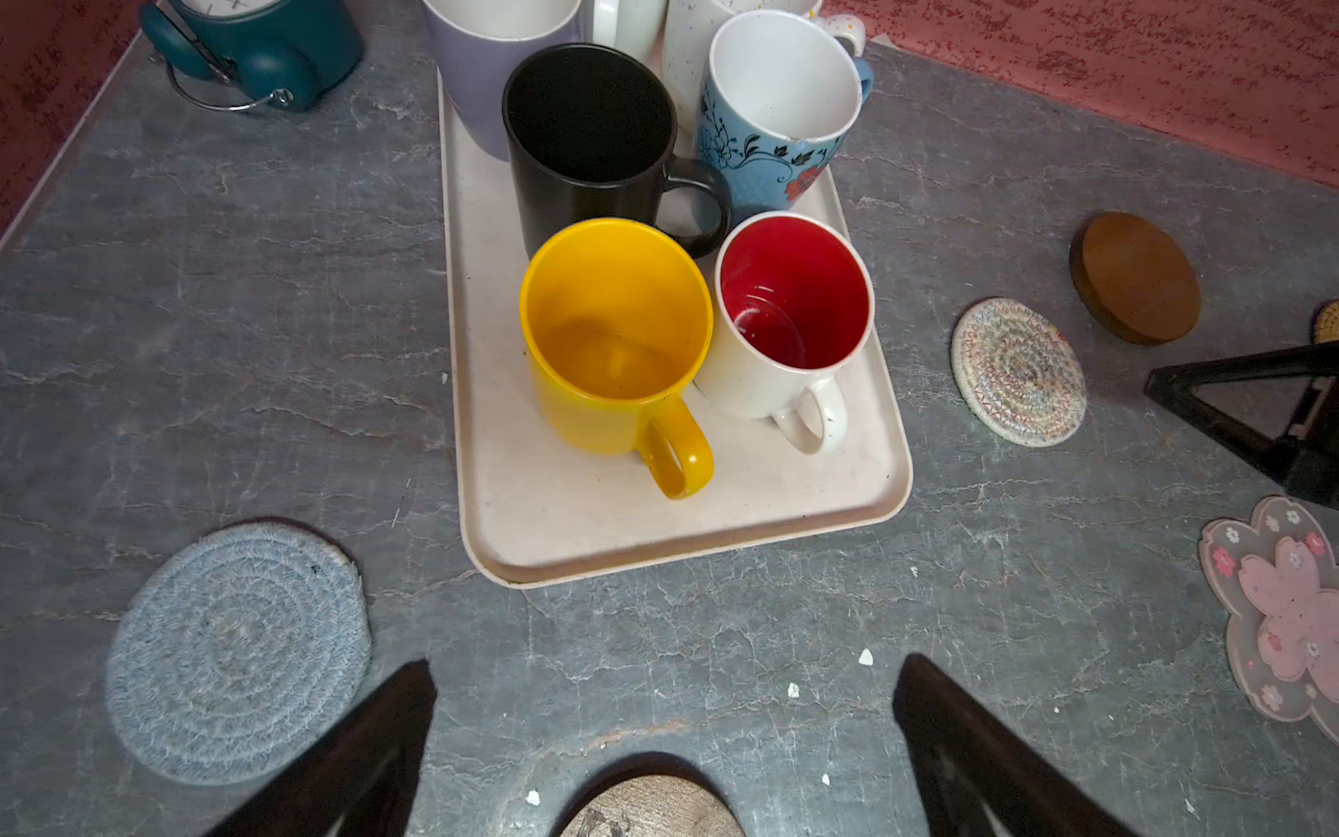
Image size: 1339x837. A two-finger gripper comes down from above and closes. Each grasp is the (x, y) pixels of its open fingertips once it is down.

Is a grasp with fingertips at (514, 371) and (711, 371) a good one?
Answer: Yes

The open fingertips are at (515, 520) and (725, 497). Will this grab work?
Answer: No

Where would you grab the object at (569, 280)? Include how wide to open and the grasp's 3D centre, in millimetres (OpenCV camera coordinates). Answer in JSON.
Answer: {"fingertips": [[515, 374], [711, 370]], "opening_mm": 90, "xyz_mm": [-22, -18, 218]}

